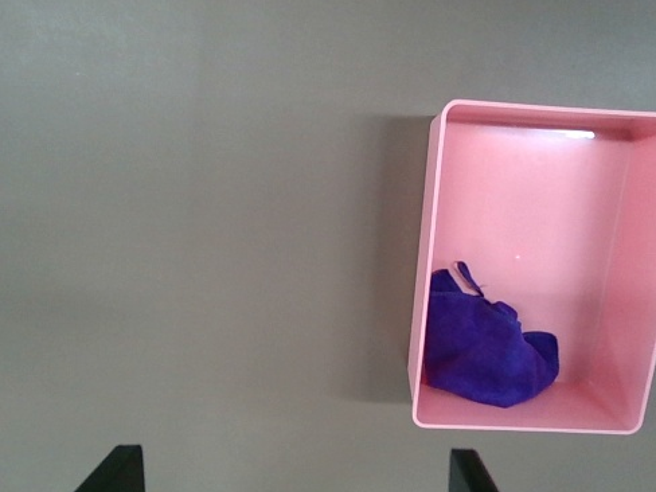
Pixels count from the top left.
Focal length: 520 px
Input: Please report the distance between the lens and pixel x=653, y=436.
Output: approximately 63.6cm
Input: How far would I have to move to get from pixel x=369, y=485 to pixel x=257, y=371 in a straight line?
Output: approximately 21.2cm
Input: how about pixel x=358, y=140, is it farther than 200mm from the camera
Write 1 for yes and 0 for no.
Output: 1
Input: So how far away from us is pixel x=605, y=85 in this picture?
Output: approximately 55.0cm
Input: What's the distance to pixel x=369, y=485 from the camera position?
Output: approximately 65.3cm
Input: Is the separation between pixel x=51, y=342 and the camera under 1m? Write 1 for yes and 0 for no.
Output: 1
